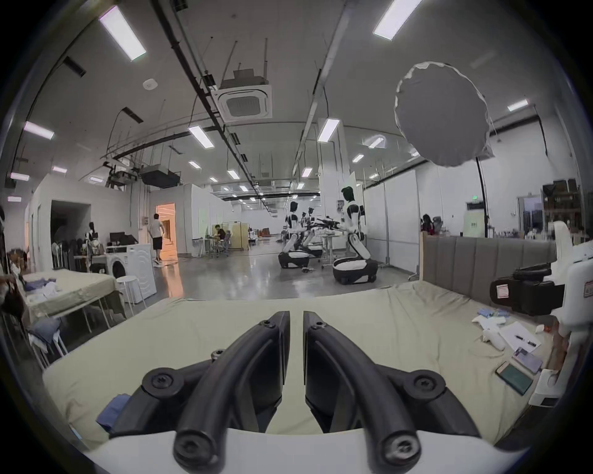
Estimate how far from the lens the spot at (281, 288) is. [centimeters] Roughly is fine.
272 cm

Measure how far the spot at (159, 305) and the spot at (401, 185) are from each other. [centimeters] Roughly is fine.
364 cm

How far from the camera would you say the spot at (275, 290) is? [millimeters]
2644 mm

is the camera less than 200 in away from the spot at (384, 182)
yes

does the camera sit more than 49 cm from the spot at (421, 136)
yes

